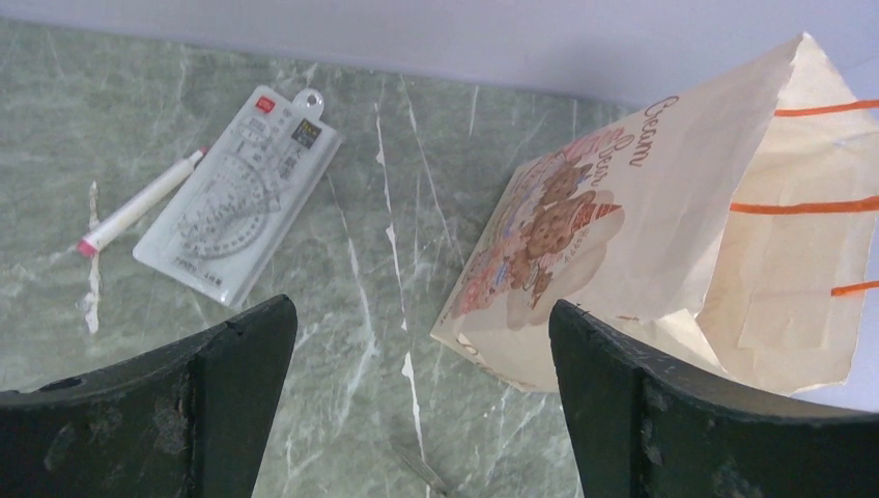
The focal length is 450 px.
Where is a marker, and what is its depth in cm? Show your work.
Position in the image: (138, 204)
Edges: (81, 252), (206, 148)
Apparent span = √((206 − 81)² + (252 − 148)²) = 163 px
Actual span ≈ 11.2 cm
Distance from the camera = focal length × actual span ÷ apparent span = 450 × 11.2 ÷ 163 = 30.9 cm
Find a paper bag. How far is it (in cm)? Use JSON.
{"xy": [687, 223], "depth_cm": 21.3}
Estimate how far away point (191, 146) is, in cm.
34.5
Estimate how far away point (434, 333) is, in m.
0.40
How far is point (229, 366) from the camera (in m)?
0.10
